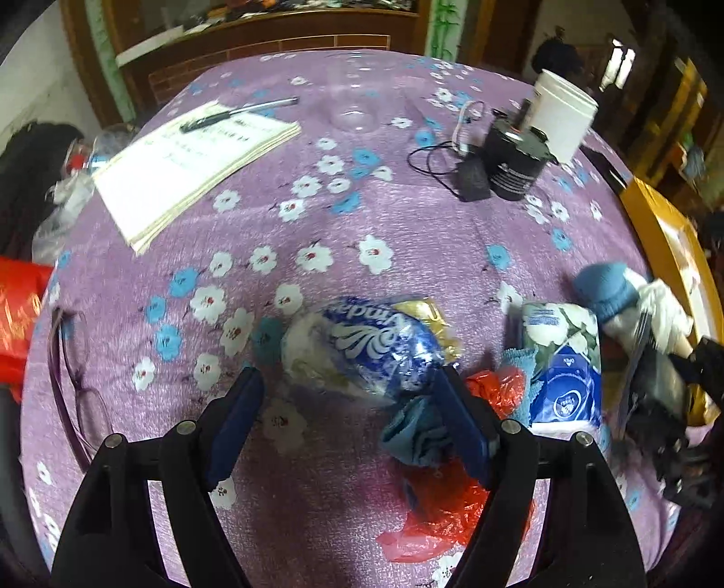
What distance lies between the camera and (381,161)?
21.4 centimetres

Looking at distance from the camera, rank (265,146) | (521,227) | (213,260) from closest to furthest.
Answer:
(213,260), (521,227), (265,146)

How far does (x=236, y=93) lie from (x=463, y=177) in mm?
330

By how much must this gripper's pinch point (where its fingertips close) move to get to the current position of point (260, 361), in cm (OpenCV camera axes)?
(-4.5, -0.1, 0.7)

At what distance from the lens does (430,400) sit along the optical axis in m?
0.103

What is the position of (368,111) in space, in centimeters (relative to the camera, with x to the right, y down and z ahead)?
(2.3, -20.1, 25.7)

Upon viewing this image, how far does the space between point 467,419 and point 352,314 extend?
0.063 meters

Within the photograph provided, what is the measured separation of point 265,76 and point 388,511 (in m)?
0.522

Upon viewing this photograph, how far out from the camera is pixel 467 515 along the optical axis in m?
0.076

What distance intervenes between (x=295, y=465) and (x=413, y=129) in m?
0.299

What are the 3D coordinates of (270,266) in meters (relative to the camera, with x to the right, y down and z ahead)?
(-0.046, -0.018, 0.164)

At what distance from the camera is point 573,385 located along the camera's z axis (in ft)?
0.335

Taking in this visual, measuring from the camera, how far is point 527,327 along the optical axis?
12.8 centimetres

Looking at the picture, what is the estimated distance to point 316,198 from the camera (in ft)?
0.618

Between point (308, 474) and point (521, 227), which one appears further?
point (521, 227)

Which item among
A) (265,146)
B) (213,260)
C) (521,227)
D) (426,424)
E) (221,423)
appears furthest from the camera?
(265,146)

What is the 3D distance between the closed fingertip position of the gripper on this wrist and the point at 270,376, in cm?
3.9

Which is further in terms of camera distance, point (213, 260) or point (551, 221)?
point (551, 221)

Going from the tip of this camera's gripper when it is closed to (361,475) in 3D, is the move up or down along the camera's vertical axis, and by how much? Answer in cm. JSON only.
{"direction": "down", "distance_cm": 5.0}

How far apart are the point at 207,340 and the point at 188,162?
0.178 meters

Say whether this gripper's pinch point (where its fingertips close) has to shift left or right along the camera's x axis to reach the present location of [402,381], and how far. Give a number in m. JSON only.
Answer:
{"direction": "right", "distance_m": 0.022}

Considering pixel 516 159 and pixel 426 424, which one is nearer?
pixel 426 424

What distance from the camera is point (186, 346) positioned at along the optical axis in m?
0.139

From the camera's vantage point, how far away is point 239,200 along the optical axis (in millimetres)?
190

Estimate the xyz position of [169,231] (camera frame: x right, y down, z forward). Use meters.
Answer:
(-0.134, -0.049, 0.176)

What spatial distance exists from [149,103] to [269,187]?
1242 mm

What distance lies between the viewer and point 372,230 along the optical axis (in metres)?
0.174
